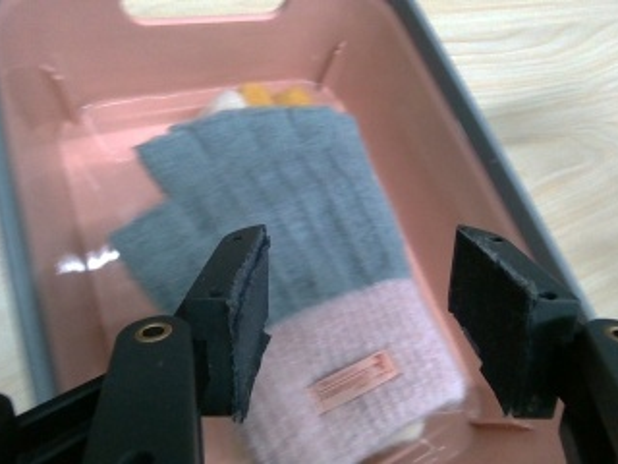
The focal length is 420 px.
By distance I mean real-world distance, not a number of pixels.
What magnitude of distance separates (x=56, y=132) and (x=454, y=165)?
20.9cm

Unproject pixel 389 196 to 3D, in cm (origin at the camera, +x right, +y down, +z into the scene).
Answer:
(5.2, -2.3, 26.8)

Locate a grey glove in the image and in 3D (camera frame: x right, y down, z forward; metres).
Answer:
(302, 194), at (-0.003, -0.015, 0.173)

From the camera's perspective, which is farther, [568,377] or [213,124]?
[213,124]

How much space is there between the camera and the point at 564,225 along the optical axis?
309 mm

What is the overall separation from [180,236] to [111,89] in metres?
0.126

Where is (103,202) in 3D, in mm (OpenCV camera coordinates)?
(-108, -16, 223)

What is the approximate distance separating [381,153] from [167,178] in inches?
5.56

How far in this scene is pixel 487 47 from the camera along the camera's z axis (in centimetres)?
36.7

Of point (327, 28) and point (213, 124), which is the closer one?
point (213, 124)

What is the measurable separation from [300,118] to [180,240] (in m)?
0.083

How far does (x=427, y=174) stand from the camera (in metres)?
0.233

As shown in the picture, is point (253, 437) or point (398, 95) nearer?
point (253, 437)

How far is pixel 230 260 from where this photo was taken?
8.4 centimetres

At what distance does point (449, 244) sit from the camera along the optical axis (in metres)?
0.230

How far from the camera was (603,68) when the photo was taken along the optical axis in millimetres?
404

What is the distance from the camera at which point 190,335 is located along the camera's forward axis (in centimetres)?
6.6

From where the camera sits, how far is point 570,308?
6.4cm
